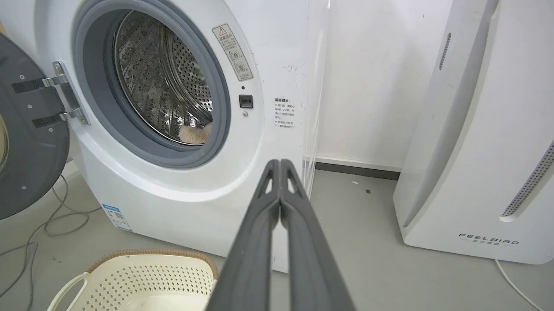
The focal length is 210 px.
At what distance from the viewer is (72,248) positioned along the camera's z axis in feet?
2.172

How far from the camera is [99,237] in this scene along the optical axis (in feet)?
2.284

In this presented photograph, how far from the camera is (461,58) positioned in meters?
0.403

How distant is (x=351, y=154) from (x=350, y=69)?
34.1 cm

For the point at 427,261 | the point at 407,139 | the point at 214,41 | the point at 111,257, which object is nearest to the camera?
the point at 214,41

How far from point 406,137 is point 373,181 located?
22.4 centimetres

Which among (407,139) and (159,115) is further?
(407,139)

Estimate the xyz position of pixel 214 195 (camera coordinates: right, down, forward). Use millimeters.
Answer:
(-134, 93, 467)

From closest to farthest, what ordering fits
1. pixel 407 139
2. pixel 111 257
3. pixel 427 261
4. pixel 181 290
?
1. pixel 111 257
2. pixel 181 290
3. pixel 427 261
4. pixel 407 139

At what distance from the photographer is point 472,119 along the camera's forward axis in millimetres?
391

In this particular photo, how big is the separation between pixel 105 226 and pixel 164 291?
15.21 inches

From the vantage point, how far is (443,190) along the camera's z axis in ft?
1.590

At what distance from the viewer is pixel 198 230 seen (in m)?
0.554

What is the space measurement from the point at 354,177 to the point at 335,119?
28.7 centimetres

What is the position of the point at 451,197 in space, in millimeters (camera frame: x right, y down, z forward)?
(414, 104, 488)

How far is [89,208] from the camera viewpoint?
2.665 feet

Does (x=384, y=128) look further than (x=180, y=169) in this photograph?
Yes

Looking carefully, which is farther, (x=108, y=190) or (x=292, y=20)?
(x=108, y=190)

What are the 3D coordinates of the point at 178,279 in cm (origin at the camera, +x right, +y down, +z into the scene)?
(-23.9, 31.0, 51.2)

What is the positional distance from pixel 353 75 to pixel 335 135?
0.782ft

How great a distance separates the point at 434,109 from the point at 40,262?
1.205 metres

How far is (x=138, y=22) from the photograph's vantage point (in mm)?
441

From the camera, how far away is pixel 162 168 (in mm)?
494
